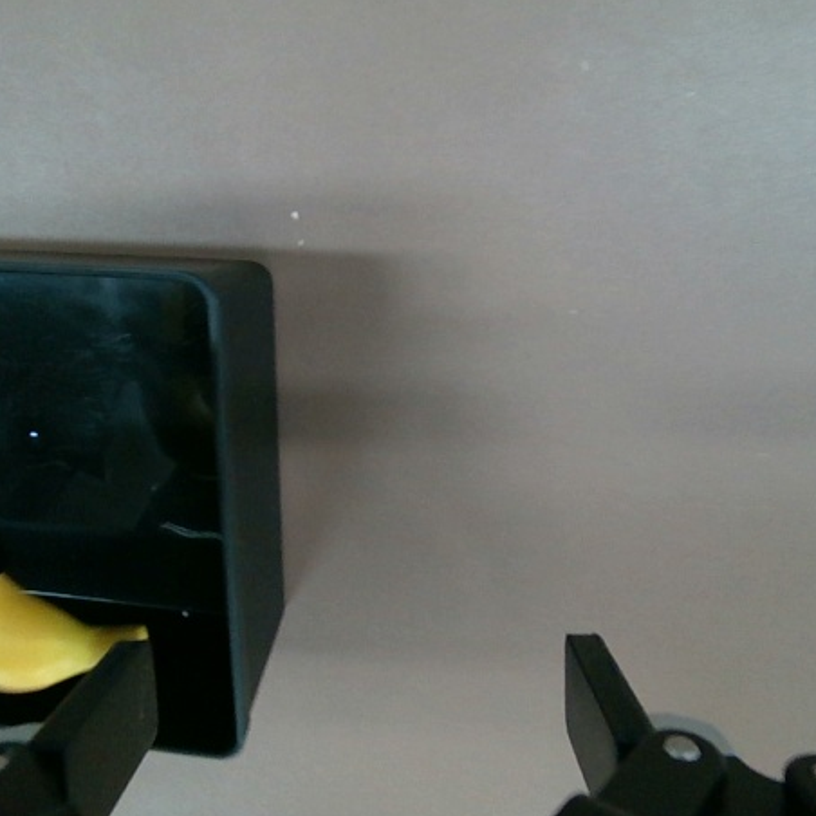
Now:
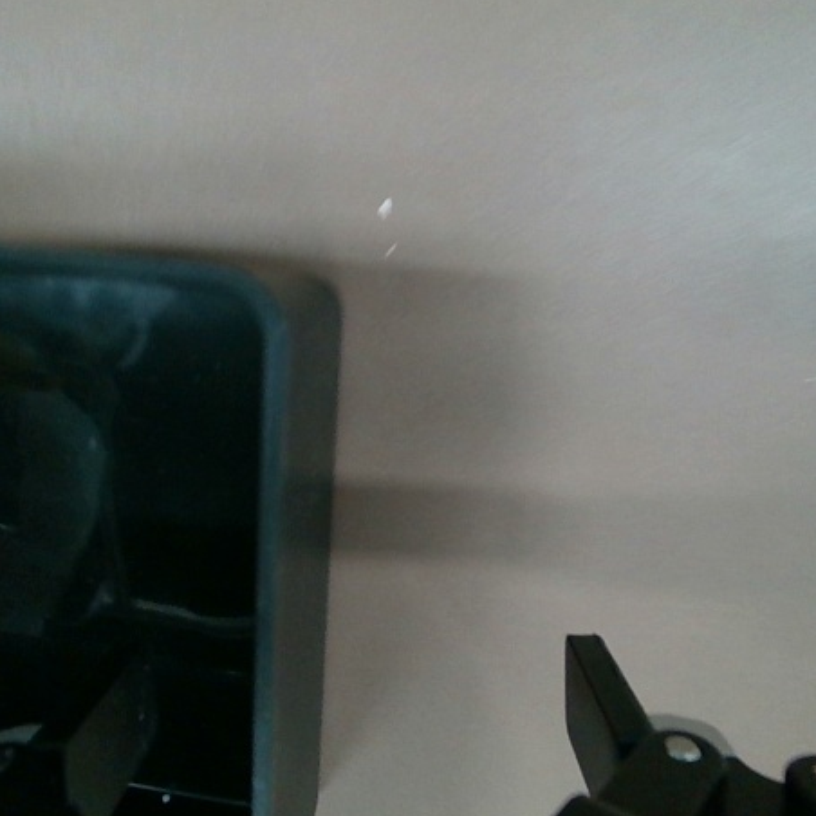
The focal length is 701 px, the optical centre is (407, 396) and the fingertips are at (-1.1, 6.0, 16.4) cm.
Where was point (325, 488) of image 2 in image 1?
[269, 394]
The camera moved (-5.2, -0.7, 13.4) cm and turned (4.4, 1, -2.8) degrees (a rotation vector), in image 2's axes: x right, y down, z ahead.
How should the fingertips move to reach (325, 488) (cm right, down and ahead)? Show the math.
Same point in image 1: (269, 394)
Lens distortion: small
Corrected for the turn = (269, 394) rotated by (-4.4, -1, 2.8) degrees = (255, 441)
Parallax in x = 255 - 325 = -70 px
Pixels from centre = 255 - 407 = -152 px
Depth = (focal length × move right - pixels from centre × move ahead) / parallax = (701 × (-5.2) - (-152) × 13.4) / (-70) = (-3645.2 - (-2036.8)) / (-70) = -1608.4 / (-70) = 23.0 cm
Right of the camera = (x - centre x) × depth / focal length = (325 - 407) × 23.0 / 701 = -2.7 cm
Down from the camera = (y - centre y) × depth / focal length = (488 - 396) × 23.0 / 701 = 3.0 cm
From the fingertips = (right, down, depth) - fingertips = (-2.7, 3.0, 23.0) - (-1.1, 6.0, 16.4) = (-1.6, -3.0, 6.6) cm
Between the fingers? no
